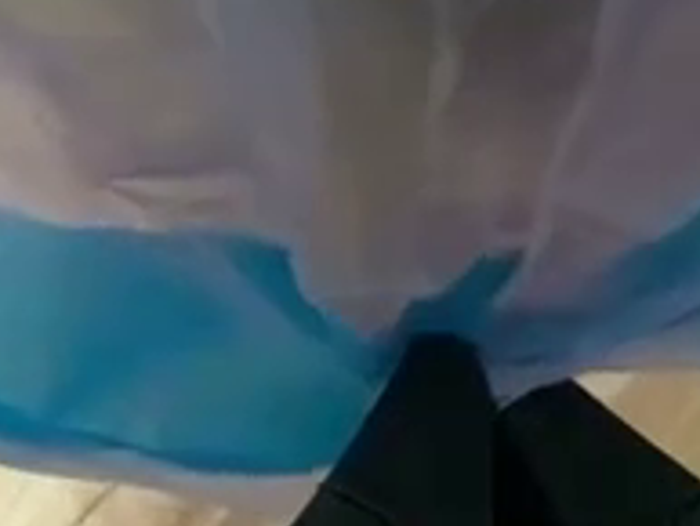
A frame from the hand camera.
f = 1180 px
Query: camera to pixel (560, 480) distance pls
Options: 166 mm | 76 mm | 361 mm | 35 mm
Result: 76 mm
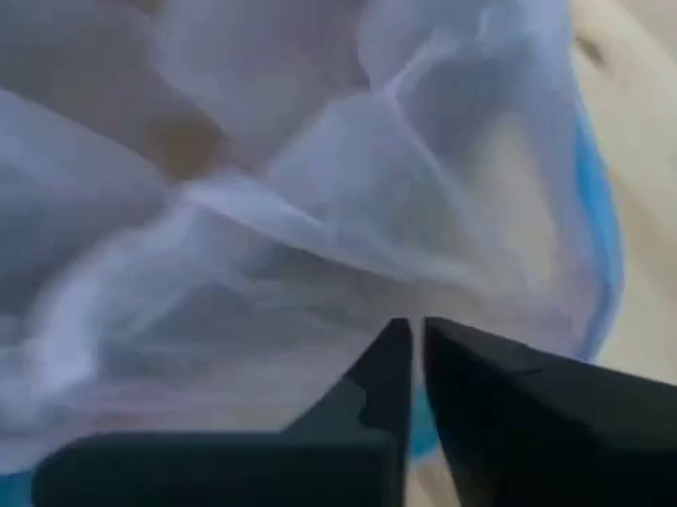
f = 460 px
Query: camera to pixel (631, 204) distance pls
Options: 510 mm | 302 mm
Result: 302 mm
